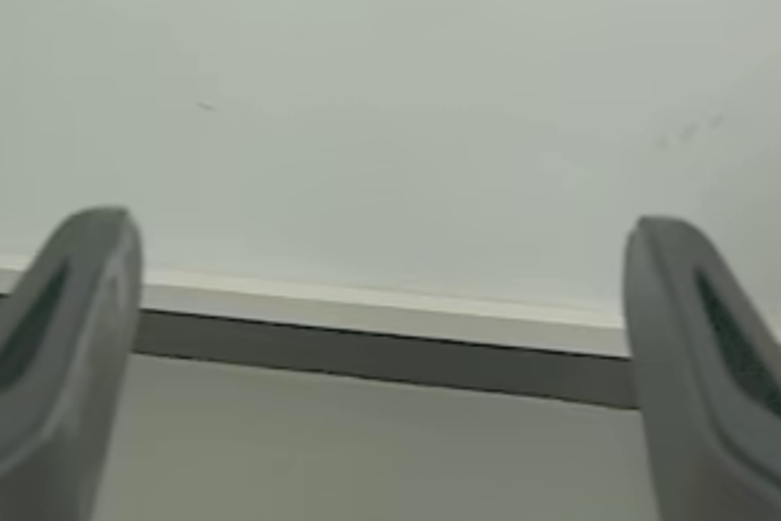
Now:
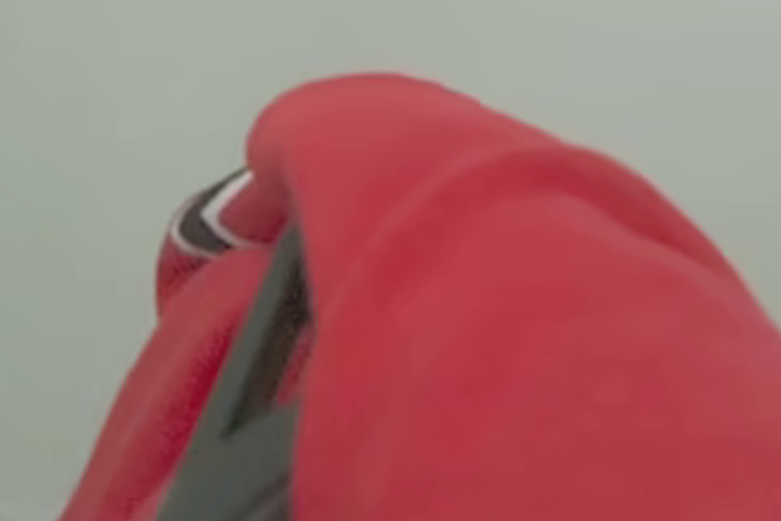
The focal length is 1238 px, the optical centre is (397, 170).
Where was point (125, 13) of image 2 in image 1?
out of view
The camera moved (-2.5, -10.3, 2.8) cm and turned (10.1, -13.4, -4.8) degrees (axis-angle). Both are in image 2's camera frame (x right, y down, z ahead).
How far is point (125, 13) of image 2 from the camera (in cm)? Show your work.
In image 1: out of view, so can't triangulate
Depth by eye ≈ 73.1 cm
